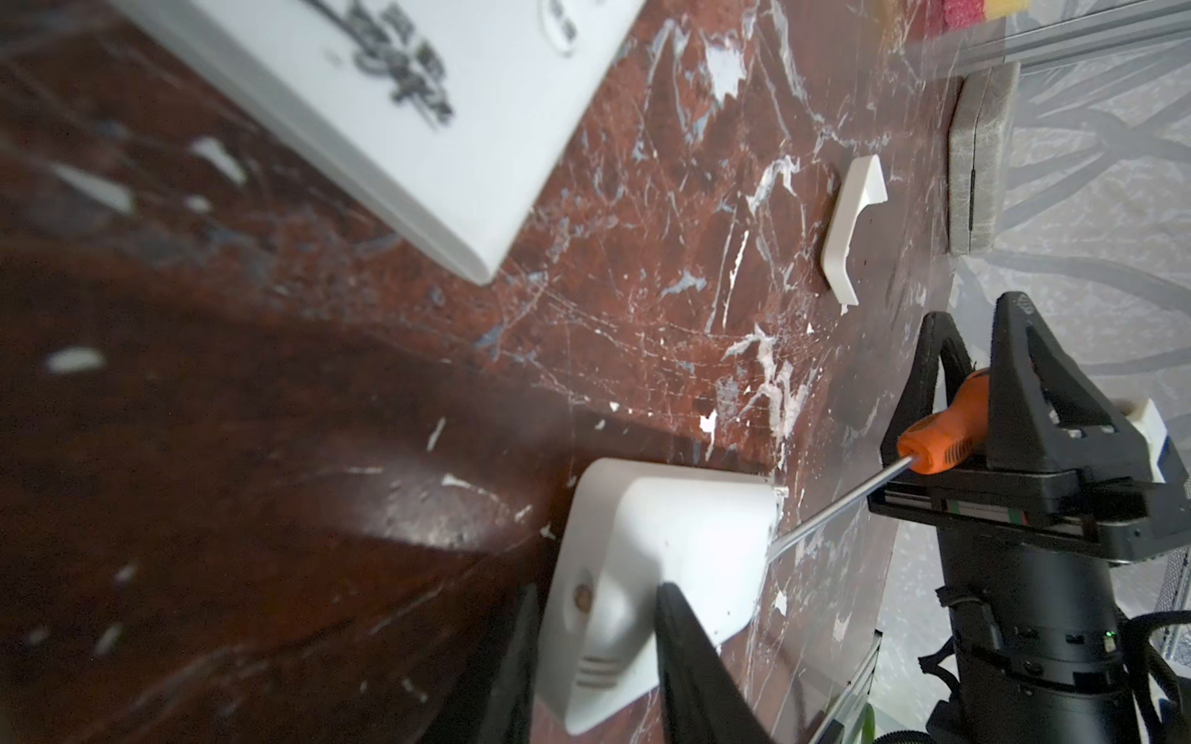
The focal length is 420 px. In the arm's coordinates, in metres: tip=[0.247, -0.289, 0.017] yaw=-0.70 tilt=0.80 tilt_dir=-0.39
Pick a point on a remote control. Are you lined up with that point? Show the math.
Remote control: pixel (683, 541)
Where the gripper would land if lowered straight down: (590, 611)
Error right in the picture ≈ 0.025 m
Error up in the picture ≈ 0.009 m
Picture right, in the arm's axes = (cos(yaw), sin(yaw)) = (cos(-0.70), sin(-0.70)) = (0.765, -0.644)
Picture up, in the arm's axes = (-sin(yaw), cos(yaw)) = (0.644, 0.765)
Move = error right × picture right + error up × picture up = 0.025 × (0.765, -0.644) + 0.009 × (0.644, 0.765) = (0.025, -0.009) m
Goal = tip + move = (0.247, -0.289) + (0.025, -0.009) = (0.272, -0.298) m
Distance to move = √(0.025² + (-0.009)²) = 0.027 m
Lined up (within 0.02 m)? 0.027 ≥ 0.02, so no
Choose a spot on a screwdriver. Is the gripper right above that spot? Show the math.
Screwdriver: pixel (944, 435)
Where the gripper would land if lowered straight down: (590, 611)
Error right in the picture ≈ 0.196 m
Error up in the picture ≈ -0.003 m
Picture right, in the arm's axes = (cos(yaw), sin(yaw)) = (cos(-0.70), sin(-0.70)) = (0.765, -0.644)
Picture up, in the arm's axes = (-sin(yaw), cos(yaw)) = (0.644, 0.765)
Move = error right × picture right + error up × picture up = 0.196 × (0.765, -0.644) + (-0.003) × (0.644, 0.765) = (0.148, -0.129) m
Goal = tip + move = (0.247, -0.289) + (0.148, -0.129) = (0.395, -0.418) m
Distance to move = √(0.148² + (-0.129)²) = 0.196 m
Lined up (within 0.02 m)? 0.196 ≥ 0.02, so no
